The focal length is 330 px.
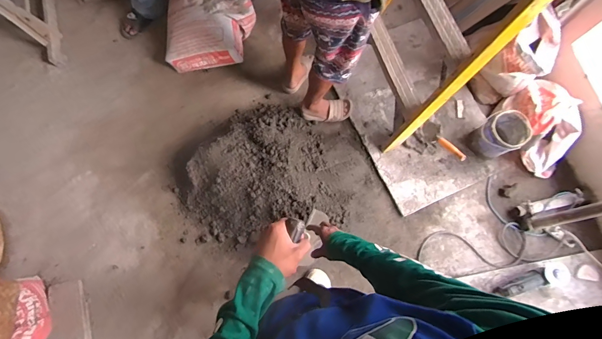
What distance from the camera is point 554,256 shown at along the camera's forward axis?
4.740ft

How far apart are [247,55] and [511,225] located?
1.516m

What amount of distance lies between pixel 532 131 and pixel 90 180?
6.515 feet

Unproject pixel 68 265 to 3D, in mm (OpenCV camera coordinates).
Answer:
(-969, 399, 1354)

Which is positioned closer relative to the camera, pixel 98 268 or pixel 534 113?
pixel 98 268

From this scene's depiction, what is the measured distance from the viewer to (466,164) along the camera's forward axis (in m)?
1.538

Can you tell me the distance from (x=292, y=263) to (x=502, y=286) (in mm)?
1301

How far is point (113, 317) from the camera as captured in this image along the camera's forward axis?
128.3 centimetres

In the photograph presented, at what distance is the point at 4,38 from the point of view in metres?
1.611

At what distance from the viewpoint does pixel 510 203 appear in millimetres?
1509

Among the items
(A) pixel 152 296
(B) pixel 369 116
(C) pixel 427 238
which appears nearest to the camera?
(A) pixel 152 296

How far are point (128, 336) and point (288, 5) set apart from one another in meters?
1.387

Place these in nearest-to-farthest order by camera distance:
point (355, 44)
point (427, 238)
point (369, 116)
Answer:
point (355, 44) < point (427, 238) < point (369, 116)

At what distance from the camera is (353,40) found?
1027 mm

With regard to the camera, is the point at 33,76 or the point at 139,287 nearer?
the point at 139,287

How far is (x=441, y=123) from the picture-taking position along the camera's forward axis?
1599 millimetres

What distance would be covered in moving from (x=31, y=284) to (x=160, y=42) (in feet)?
3.899

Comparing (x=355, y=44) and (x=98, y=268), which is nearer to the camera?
(x=355, y=44)

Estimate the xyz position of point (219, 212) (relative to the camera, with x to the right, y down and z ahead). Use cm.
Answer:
(-35.5, 18.6, 142.2)

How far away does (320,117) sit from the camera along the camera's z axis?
158.5cm

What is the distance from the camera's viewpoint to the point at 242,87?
1648 millimetres

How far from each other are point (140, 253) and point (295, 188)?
710mm

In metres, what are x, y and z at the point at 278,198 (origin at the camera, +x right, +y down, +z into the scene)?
(-0.095, 0.125, 1.391)
